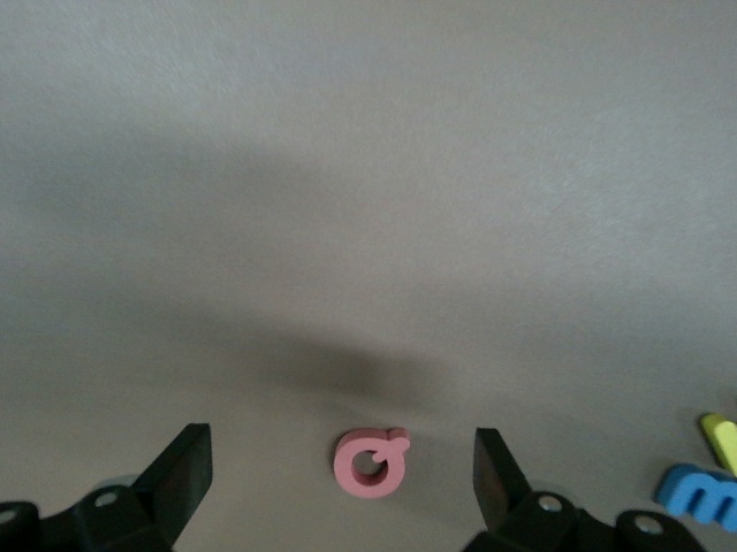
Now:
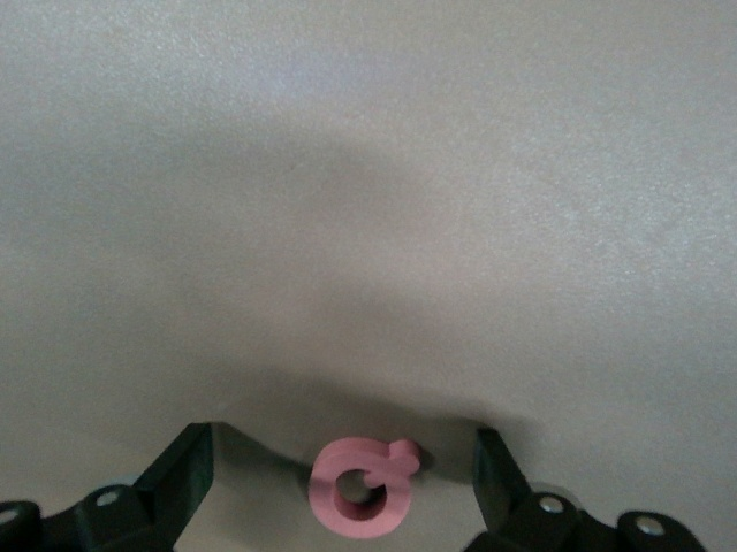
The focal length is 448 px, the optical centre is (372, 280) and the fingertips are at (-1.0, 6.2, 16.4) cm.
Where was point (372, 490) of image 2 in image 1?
[378, 464]
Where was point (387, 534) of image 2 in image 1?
[390, 494]
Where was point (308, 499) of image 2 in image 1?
[331, 474]
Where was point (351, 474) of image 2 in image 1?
[362, 453]
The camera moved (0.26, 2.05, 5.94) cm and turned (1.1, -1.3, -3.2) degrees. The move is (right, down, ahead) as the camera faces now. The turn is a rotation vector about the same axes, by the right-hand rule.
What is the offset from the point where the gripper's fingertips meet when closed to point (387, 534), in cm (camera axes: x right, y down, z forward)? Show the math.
In image 1: (390, 494)
Lens distortion: small
With the camera's turn undone = (390, 494) rotated by (-1.1, 1.3, 3.2) degrees = (388, 506)
Disparity in y = 506 - 534 = -28 px
Pixels from centre = 506 - 280 = 226 px
Depth = (focal length * move down - pixels from centre * move ahead) / disparity = (448 * 2.05 - 226 * 5.94) / (-28) = (918.4 - 1342.44) / (-28) = -424.04 / (-28) = 15.1 cm
Right of the camera = (x - centre x) * depth / focal length = (387 - 372) * 15.1 / 448 = 0.5 cm
Down from the camera = (y - centre y) * depth / focal length = (534 - 280) * 15.1 / 448 = 8.6 cm
Offset = (right, down, depth) - fingertips = (0.5, 8.6, 15.1) - (-1.0, 6.2, 16.4) = (1.5, 2.4, -1.3) cm
Between the fingers? no
